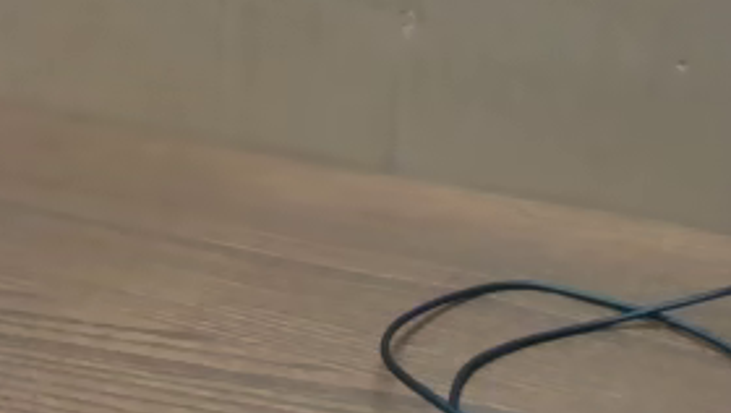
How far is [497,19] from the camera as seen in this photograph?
0.600 metres

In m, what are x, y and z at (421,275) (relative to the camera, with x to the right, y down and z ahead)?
(0.034, 0.042, 0.521)

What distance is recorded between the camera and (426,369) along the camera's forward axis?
43.5cm

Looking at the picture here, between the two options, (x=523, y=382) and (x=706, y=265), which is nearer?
(x=523, y=382)

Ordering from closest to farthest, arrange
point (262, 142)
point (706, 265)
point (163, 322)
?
point (163, 322), point (706, 265), point (262, 142)

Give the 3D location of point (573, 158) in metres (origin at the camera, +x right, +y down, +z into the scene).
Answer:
(0.152, -0.035, 0.621)

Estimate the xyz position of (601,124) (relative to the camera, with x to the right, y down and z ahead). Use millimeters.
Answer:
(169, -59, 605)

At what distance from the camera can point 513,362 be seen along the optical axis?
44.7 centimetres

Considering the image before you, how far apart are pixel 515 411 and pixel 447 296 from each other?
101 millimetres

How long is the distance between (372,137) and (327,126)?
3.7 centimetres

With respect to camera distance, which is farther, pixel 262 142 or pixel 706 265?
pixel 262 142

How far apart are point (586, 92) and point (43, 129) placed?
1.425 feet

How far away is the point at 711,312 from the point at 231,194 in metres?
0.328

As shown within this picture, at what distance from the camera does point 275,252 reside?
21.13 inches

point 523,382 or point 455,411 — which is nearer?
point 455,411

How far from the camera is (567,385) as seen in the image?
0.431 m

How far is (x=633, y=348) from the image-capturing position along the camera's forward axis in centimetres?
46.4

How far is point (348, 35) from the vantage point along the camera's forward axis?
2.091 ft

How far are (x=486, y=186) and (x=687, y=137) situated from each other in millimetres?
148

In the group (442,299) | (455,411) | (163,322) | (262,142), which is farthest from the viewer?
(262,142)

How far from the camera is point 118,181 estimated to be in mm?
617

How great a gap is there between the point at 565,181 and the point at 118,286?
328mm

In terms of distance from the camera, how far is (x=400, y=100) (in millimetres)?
644
